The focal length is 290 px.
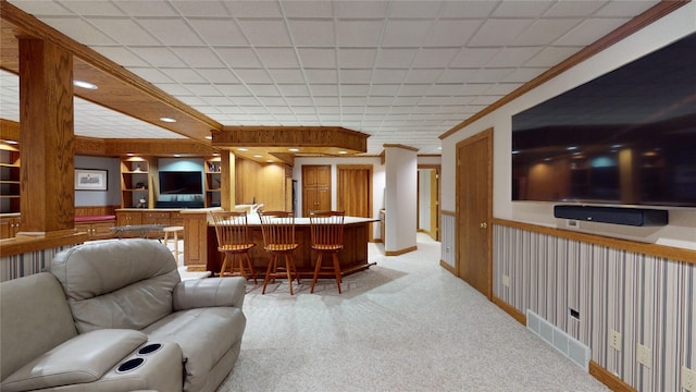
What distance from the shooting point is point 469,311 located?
324 cm

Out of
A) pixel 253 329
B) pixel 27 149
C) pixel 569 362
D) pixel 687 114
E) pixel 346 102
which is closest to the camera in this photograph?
pixel 687 114

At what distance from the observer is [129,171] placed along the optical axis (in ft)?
23.3

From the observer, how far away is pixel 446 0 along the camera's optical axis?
65.0 inches

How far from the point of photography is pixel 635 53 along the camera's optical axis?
6.00ft

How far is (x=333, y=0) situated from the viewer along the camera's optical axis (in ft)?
5.44

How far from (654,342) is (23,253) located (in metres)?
3.76

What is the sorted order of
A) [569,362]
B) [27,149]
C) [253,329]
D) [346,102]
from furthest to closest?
[346,102] → [253,329] → [569,362] → [27,149]

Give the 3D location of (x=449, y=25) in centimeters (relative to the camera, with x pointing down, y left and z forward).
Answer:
(-111, -66, 189)

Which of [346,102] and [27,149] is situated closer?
[27,149]

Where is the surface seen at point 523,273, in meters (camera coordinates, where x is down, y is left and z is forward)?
(0.79, -1.79, 2.96)

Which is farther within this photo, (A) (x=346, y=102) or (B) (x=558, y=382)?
(A) (x=346, y=102)

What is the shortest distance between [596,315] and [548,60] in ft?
6.54

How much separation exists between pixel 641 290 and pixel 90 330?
329 centimetres

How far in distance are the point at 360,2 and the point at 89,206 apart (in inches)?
317

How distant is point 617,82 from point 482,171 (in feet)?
6.60

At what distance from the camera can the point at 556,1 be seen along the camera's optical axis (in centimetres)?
167

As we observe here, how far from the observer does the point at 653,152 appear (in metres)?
1.60

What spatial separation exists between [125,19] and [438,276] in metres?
4.67

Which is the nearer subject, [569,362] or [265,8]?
[265,8]

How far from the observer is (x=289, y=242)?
4355mm

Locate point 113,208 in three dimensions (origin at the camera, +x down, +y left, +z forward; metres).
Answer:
(0.30, 5.69, 7.05)

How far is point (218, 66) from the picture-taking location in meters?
2.48
